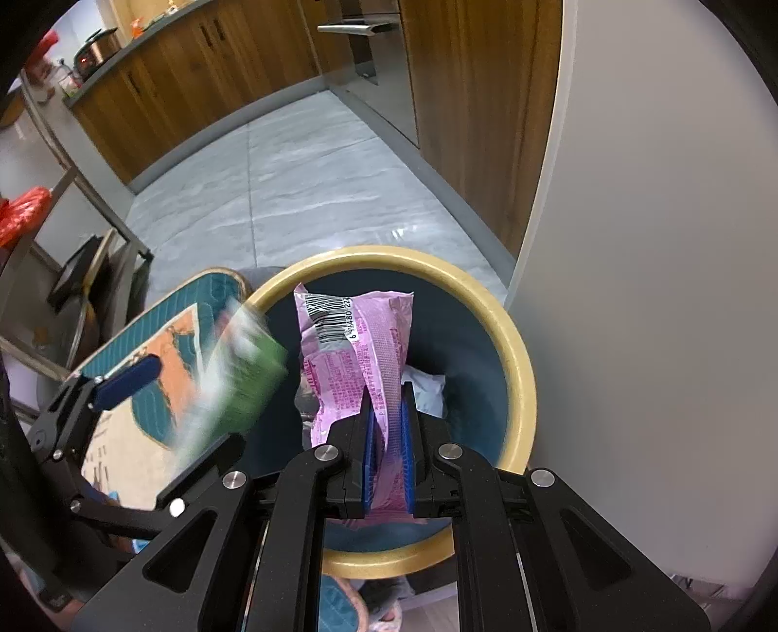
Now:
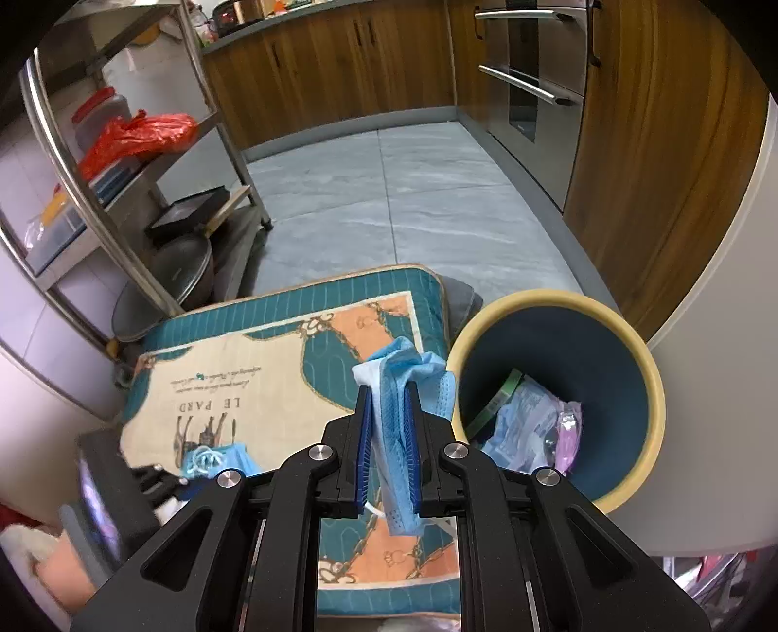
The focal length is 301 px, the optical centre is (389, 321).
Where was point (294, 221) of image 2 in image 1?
[170, 243]
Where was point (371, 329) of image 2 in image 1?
[169, 355]
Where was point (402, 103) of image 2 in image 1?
[266, 88]
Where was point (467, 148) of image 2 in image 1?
[333, 113]
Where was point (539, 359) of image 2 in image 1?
hidden
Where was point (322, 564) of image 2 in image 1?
hidden
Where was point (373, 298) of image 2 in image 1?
[169, 321]
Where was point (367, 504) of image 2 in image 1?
hidden
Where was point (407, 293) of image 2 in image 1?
[193, 306]
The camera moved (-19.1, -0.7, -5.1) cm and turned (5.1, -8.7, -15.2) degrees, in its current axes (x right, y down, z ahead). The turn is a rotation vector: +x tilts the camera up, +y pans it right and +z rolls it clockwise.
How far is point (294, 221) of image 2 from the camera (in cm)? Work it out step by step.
Match in image 1: (170, 243)
Lens distortion: too large to triangulate
Depth ≈ 93.2 cm
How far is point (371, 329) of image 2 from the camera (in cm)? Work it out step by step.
Match in image 1: (169, 355)
Lens distortion: too large to triangulate
Depth ≈ 35.6 cm
